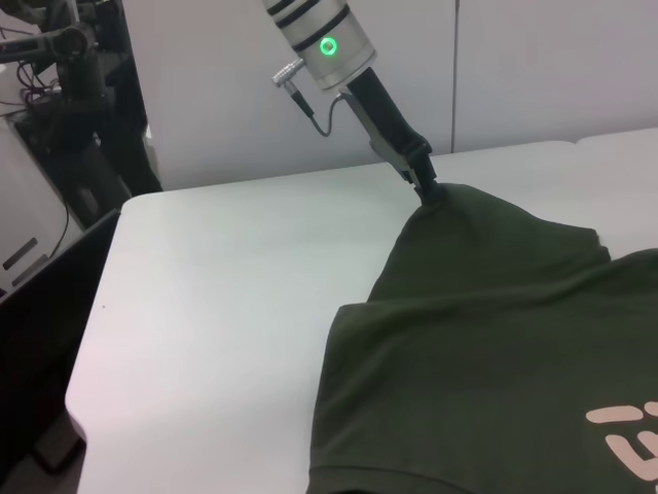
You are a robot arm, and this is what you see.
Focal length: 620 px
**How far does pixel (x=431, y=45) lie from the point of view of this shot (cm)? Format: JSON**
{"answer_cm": 76}

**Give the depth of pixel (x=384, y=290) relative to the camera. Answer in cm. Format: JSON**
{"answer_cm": 54}

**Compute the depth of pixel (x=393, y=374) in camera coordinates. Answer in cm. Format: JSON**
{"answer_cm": 45}

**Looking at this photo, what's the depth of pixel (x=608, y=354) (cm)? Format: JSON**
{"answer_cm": 45}

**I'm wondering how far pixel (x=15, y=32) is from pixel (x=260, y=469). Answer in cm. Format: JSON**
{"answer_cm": 151}

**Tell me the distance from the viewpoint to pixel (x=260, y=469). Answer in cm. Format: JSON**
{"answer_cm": 38}

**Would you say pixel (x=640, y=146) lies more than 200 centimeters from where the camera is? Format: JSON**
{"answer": false}

